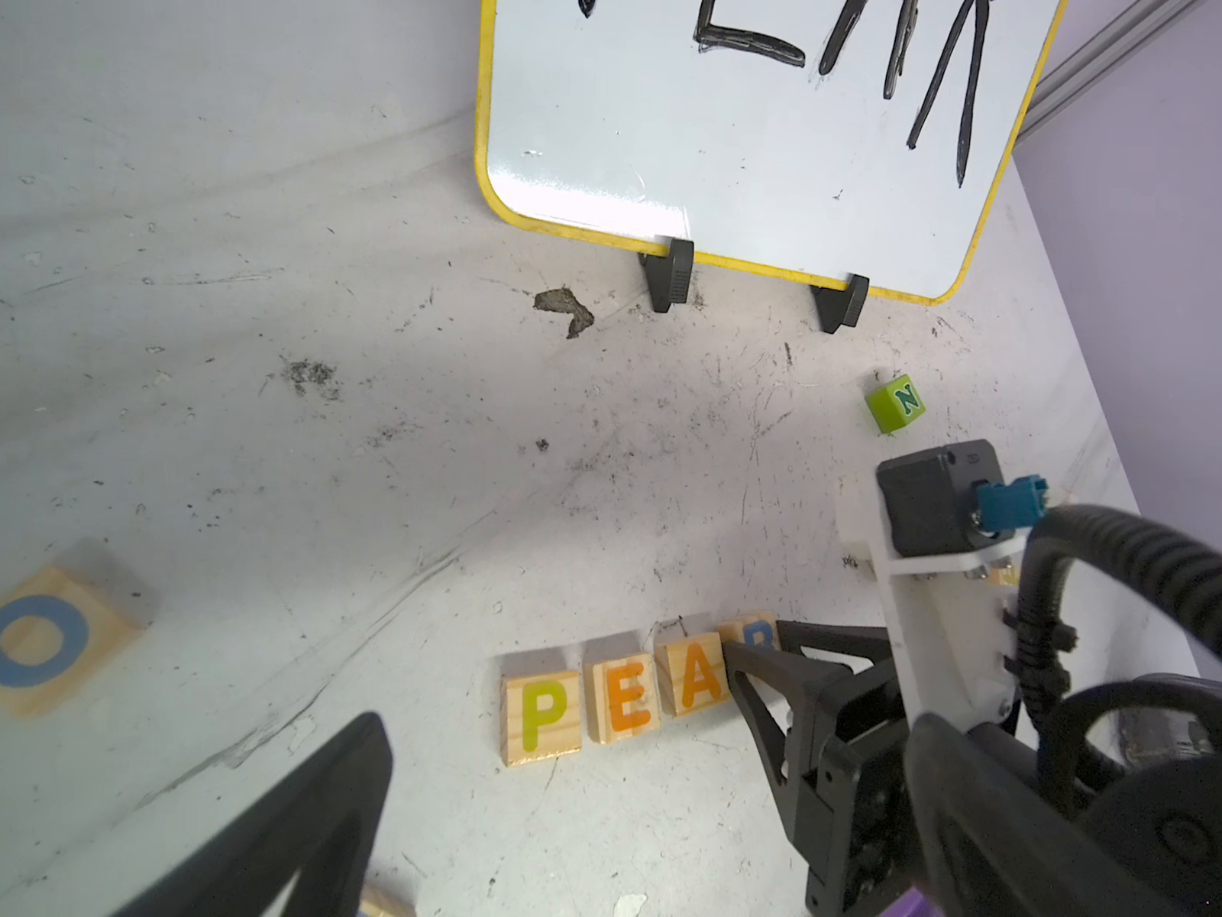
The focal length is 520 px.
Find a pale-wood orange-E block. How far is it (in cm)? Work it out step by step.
Location: (623, 682)
Endpoints: (588, 704), (656, 694)
Span in the image = √((656 − 588)² + (704 − 694)²) = 69 px
Real span ≈ 3.0 cm
Depth = focal length × real span / span in the image = 520 × 3.0 / 69 = 22.6 cm
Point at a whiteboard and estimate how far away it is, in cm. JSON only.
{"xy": [644, 141], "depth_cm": 26.1}
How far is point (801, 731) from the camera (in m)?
0.183
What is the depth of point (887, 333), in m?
0.405
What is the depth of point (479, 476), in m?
0.235
